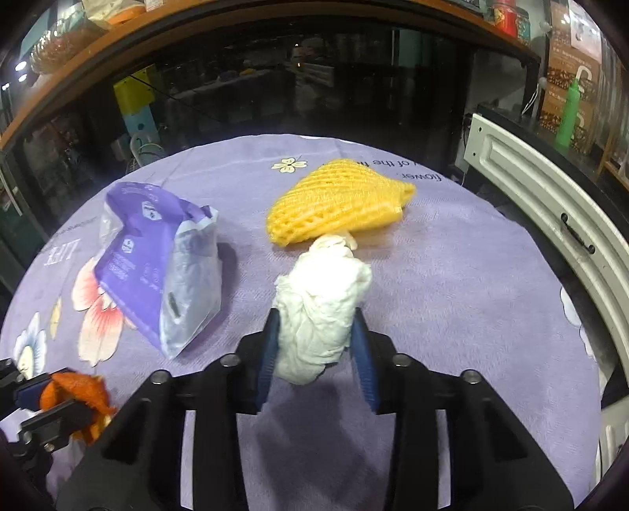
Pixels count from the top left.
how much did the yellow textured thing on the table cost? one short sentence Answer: i can't tell its price from the photo.
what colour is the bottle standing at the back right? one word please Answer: green
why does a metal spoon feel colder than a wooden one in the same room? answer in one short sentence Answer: metal conducts heat away from your hand faster than wood does.
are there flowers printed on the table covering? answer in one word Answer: yes
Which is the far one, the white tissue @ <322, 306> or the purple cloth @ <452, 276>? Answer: Looks like the purple cloth.
